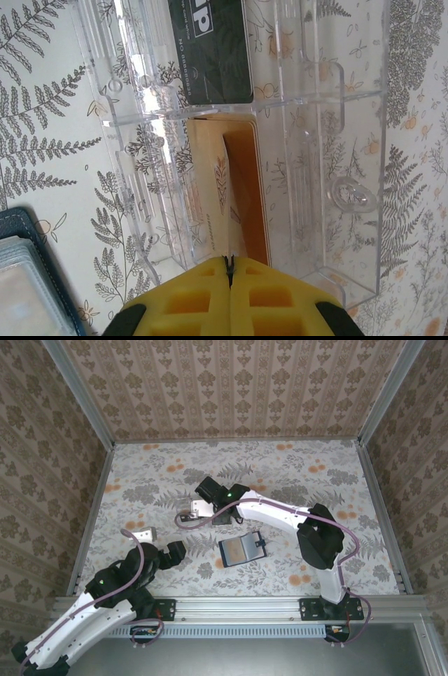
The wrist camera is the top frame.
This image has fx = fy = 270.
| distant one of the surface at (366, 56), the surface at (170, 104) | The surface at (366, 56) |
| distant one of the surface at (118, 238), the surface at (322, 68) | The surface at (322, 68) |
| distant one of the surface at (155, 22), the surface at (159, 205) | The surface at (159, 205) |
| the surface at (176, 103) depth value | 16.8 cm |
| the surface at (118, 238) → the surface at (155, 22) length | 13.2 cm |
